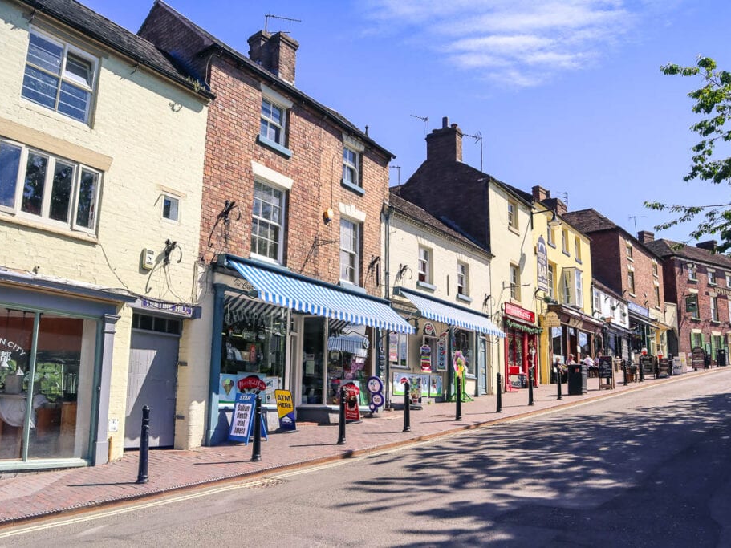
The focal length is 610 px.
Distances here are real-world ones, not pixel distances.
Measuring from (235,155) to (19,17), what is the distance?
4.73m

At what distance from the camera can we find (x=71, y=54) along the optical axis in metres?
10.5

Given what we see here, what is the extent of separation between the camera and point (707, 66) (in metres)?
13.9

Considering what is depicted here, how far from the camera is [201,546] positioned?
5745mm

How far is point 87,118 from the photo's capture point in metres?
10.6

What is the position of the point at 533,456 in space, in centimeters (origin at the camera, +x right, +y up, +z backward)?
(273, -298, -988)

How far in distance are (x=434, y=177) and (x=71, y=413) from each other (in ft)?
66.2

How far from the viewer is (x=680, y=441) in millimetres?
11051

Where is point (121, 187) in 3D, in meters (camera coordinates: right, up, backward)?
(-4.35, 1.54, -10.79)

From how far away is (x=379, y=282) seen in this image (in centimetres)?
1747

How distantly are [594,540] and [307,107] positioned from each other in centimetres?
1254

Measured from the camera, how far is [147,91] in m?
11.6

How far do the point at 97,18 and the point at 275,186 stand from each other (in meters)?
4.99

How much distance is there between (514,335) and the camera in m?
26.5

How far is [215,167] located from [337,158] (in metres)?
4.60

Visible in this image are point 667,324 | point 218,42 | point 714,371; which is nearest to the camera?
point 218,42

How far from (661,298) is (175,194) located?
1785 inches

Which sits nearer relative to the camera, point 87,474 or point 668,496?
point 668,496

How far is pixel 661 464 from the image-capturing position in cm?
924

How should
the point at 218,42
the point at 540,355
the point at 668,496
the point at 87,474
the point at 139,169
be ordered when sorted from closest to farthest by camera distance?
the point at 668,496
the point at 87,474
the point at 139,169
the point at 218,42
the point at 540,355

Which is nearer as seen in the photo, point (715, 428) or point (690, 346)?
point (715, 428)

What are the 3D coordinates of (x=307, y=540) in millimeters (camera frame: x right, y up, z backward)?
(-560, -2580, -5867)

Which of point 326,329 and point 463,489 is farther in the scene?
point 326,329
